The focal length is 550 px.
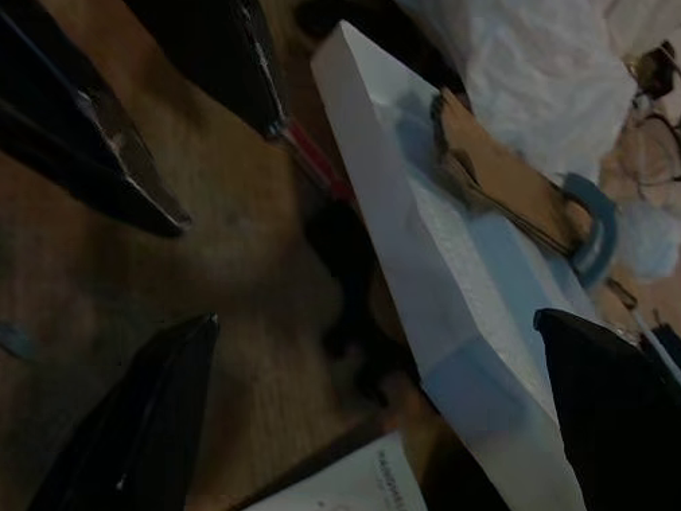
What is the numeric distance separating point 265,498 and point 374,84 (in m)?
0.125

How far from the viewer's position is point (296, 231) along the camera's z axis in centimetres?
19.3

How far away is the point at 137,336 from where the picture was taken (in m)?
0.144

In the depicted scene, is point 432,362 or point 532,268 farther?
point 532,268

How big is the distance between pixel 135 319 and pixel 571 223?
0.197 metres

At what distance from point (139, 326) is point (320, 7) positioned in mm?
175

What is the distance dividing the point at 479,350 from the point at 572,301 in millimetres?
104

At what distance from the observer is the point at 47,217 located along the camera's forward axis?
139 millimetres

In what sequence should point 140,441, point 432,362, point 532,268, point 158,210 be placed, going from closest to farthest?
point 140,441 < point 158,210 < point 432,362 < point 532,268

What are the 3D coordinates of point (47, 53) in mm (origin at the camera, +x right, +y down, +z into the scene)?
(-47, -32, 86)

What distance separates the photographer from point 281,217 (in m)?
0.191

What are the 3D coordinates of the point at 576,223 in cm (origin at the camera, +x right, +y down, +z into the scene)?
(11.2, -1.5, 25.9)

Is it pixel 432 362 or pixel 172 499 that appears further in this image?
pixel 432 362

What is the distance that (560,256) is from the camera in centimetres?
23.8

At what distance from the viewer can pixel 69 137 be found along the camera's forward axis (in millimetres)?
90

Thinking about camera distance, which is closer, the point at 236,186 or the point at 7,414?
the point at 7,414

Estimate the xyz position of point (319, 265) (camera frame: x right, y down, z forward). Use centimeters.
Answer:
(-0.7, 0.4, 19.5)

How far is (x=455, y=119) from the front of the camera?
0.192 metres

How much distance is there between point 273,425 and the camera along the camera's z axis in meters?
0.161

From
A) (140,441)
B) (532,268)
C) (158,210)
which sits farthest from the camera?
(532,268)

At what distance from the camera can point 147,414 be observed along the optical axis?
7.3 cm

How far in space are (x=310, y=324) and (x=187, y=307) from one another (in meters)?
0.044

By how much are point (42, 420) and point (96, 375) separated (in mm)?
15
